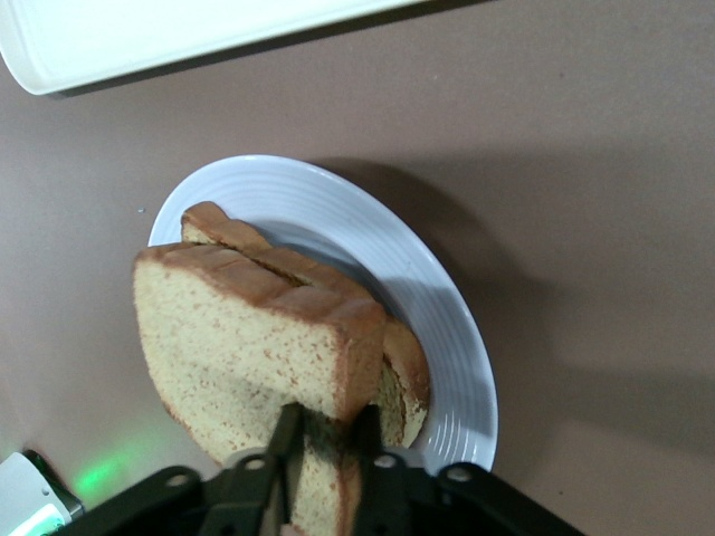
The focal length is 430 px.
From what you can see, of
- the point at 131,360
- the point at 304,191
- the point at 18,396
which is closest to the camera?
the point at 304,191

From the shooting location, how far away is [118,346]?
0.39 m

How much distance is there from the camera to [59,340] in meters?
0.45

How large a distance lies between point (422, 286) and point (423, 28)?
102 mm

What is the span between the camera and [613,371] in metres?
0.17

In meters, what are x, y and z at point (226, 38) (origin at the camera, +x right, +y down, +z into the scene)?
(-0.067, -0.115, 0.214)

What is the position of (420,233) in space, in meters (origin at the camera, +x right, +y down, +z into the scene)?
(0.028, -0.016, 0.199)

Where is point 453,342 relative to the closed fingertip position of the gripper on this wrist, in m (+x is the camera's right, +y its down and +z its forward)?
(0.047, -0.031, 0.007)

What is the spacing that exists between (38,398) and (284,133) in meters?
0.55

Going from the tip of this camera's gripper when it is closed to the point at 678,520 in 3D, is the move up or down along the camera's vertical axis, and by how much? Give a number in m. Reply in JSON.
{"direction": "down", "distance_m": 0.046}

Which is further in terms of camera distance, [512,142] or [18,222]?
[18,222]

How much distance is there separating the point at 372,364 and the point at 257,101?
150 millimetres

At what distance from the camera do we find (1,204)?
0.42 meters

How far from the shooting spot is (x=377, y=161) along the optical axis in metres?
0.20

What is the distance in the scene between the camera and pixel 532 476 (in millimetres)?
210

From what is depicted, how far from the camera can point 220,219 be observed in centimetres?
21.0

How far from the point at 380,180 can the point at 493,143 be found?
0.05 metres

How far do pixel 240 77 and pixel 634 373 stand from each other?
227mm

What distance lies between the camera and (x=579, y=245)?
0.544 feet

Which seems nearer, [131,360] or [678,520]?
[678,520]

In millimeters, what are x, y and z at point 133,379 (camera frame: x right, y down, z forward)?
(-208, 100, 394)

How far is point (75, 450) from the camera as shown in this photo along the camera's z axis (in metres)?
0.54

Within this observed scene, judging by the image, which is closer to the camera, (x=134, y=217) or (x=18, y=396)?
(x=134, y=217)

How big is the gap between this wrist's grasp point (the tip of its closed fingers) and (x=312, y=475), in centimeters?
2.2

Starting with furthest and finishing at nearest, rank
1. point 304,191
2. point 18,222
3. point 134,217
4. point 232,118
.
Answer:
point 18,222 → point 134,217 → point 232,118 → point 304,191

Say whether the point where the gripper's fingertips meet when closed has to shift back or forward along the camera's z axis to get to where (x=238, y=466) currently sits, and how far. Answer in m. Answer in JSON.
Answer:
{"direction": "back", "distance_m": 0.047}

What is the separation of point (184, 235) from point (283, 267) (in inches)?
2.39
